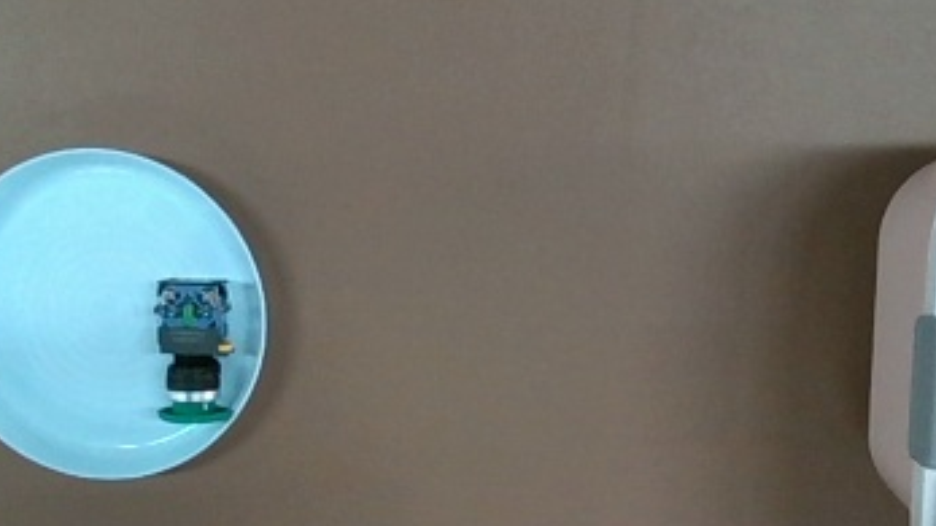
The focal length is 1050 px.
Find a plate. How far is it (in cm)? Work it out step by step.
Position in the image: (60, 254)
Edges: (101, 149), (101, 478)
Size in the image = 478 - 149 = 329 px
Physical size ≈ 18.5 cm
Distance = focal length × physical size / size in the image = 1050 × 18.5 / 329 = 59.0 cm
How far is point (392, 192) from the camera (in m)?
0.58
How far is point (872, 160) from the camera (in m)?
0.57
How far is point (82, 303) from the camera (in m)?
0.59
